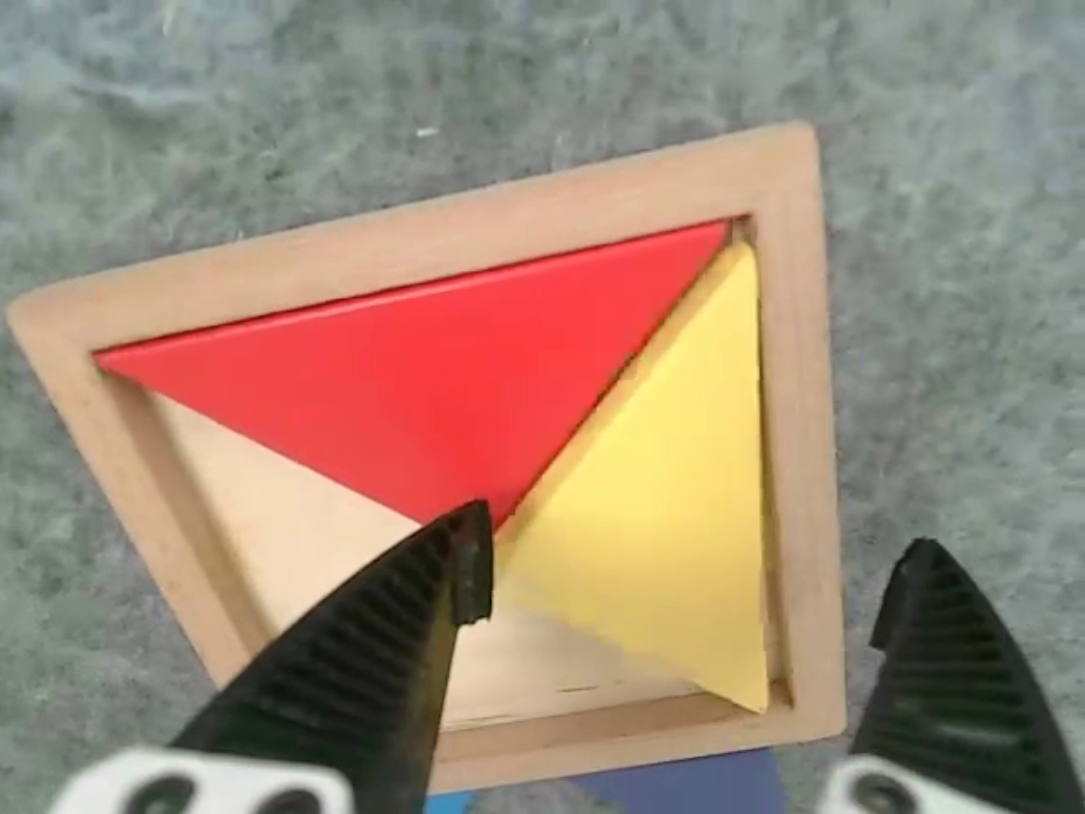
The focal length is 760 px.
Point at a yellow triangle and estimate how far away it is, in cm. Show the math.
Pixel: (634, 541)
Opposite edges: (539, 482), (760, 477)
Span in the image = √((760 - 539)² + (482 - 477)²) = 221 px
Real span ≈ 4.0 cm
Depth = focal length × real span / span in the image = 760 × 4.0 / 221 = 13.8 cm
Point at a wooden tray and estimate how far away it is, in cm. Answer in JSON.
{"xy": [216, 512], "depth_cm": 14.6}
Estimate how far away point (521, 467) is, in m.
0.140
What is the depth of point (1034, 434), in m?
0.144
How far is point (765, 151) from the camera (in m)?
0.115
